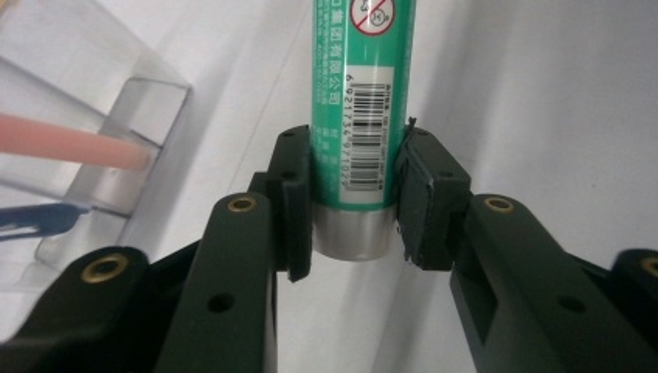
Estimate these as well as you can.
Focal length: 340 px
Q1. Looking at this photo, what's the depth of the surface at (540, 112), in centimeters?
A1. 13.6 cm

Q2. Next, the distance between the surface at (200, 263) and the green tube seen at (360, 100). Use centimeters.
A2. 5.6 cm

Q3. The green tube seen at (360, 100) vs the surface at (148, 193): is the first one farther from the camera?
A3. nope

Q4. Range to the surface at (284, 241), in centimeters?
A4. 8.6 cm

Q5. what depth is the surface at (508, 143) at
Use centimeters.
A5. 13.6 cm

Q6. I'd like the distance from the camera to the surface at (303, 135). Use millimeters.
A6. 108 mm

